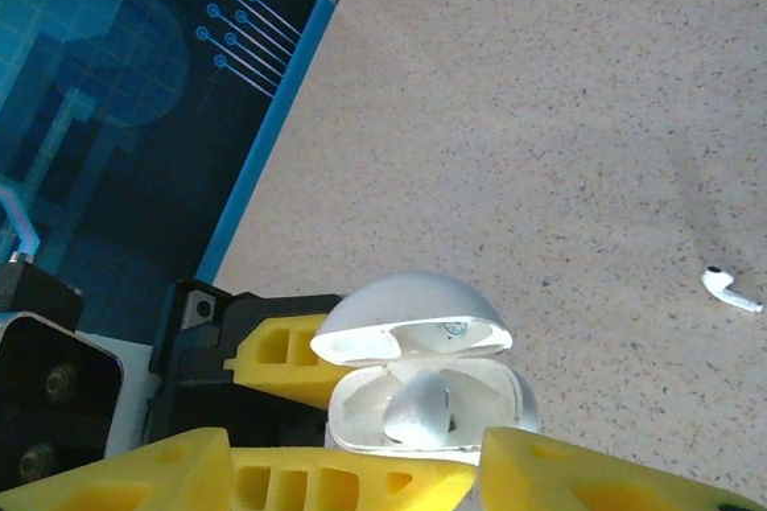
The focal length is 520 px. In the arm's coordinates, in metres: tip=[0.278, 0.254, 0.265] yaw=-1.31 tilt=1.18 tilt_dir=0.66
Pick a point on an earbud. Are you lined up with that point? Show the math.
Earbud: pixel (718, 280)
Spot straight below the gripper: (449, 473)
Offset right in the picture ≈ 0.047 m
Offset up in the picture ≈ 0.117 m
Picture right, in the arm's axes = (cos(yaw), sin(yaw)) = (cos(-1.31), sin(-1.31)) = (0.258, -0.966)
Picture up, in the arm's axes = (-sin(yaw), cos(yaw)) = (0.966, 0.258)
Move = offset right × picture right + offset up × picture up = 0.047 × (0.258, -0.966) + 0.117 × (0.966, 0.258) = (0.125, -0.015) m
Goal = tip + move = (0.278, 0.254) + (0.125, -0.015) = (0.403, 0.239) m
Distance to move = √(0.125² + (-0.015)²) = 0.126 m
Lined up (within 0.02 m)? 0.126 ≥ 0.02, so no
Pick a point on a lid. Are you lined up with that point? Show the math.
Lid: pixel (411, 314)
Spot straight below the gripper: (449, 473)
Offset right in the picture ≈ 0.008 m (measured parallel to the ground, though from here the point appears left of the landing spot)
Offset up in the picture ≈ 0.029 m
Picture right, in the arm's axes = (cos(yaw), sin(yaw)) = (cos(-1.31), sin(-1.31)) = (0.258, -0.966)
Picture up, in the arm's axes = (-sin(yaw), cos(yaw)) = (0.966, 0.258)
Move = offset right × picture right + offset up × picture up = 0.008 × (0.258, -0.966) + 0.029 × (0.966, 0.258) = (0.030, 0.000) m
Goal = tip + move = (0.278, 0.254) + (0.030, 0.000) = (0.308, 0.254) m
Distance to move = √(0.030² + 0.000²) = 0.030 m
Lined up (within 0.02 m)? 0.030 ≥ 0.02, so no
